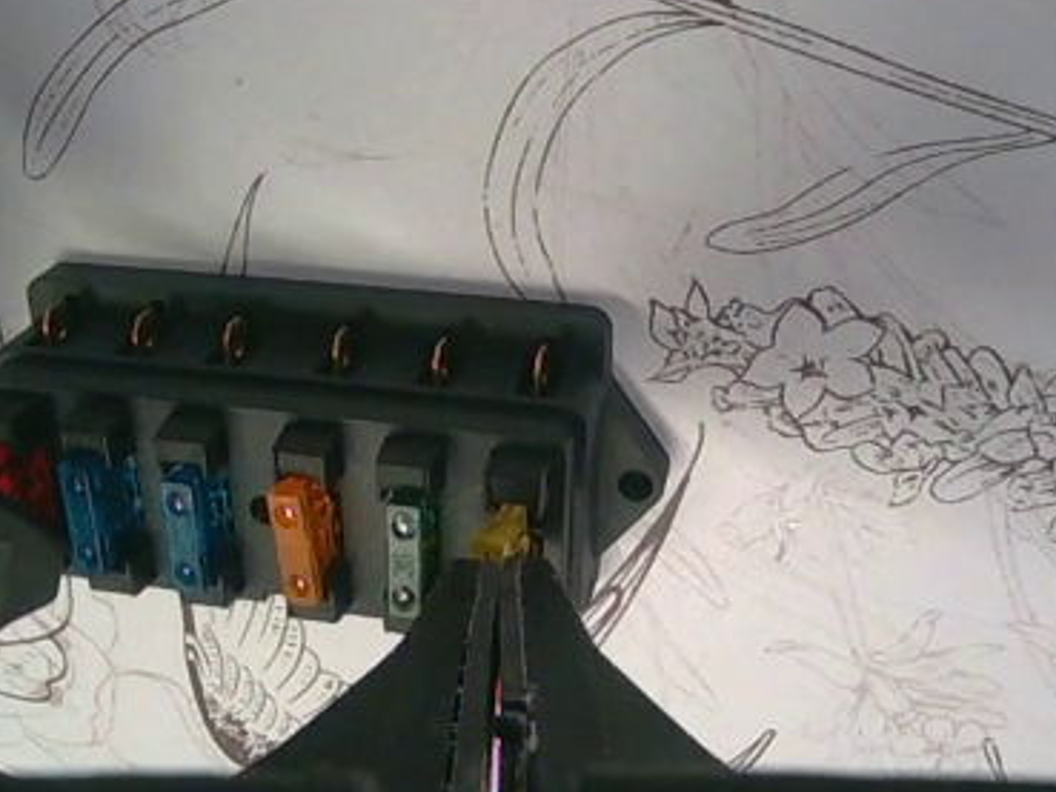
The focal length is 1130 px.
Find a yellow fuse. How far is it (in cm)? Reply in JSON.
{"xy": [499, 538], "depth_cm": 14.8}
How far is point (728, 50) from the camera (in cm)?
15.1
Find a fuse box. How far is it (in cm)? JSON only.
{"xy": [304, 438], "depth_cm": 16.0}
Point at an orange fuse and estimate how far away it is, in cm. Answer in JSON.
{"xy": [304, 510], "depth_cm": 15.9}
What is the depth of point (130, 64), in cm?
16.8
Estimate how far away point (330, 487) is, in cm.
16.2
